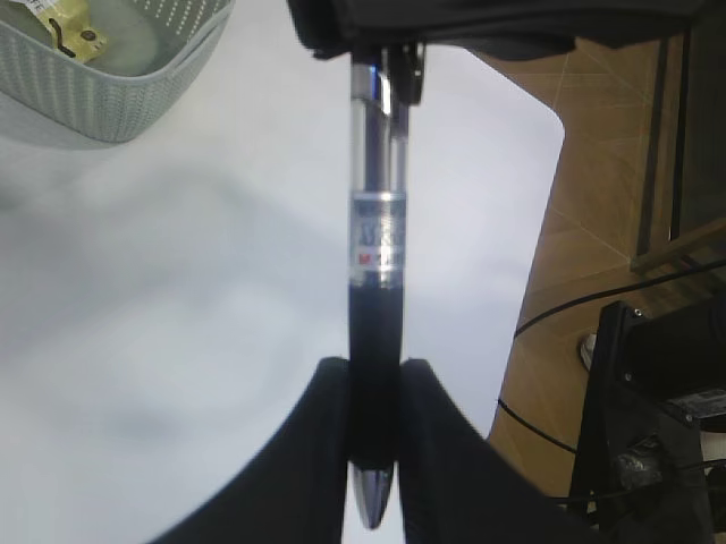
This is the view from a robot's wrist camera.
How far does pixel (718, 107) lie from the point of view of this shot?
[A] 54 inches
[B] 76 inches
[C] 151 inches
[D] 107 inches
[D]
Find the distance between pixel (718, 107) and pixel (365, 31).
[A] 217 inches
[B] 127 inches
[B]
At what distance from the camera does pixel (621, 134) appear?
[A] 91 inches
[B] 53 inches
[A]
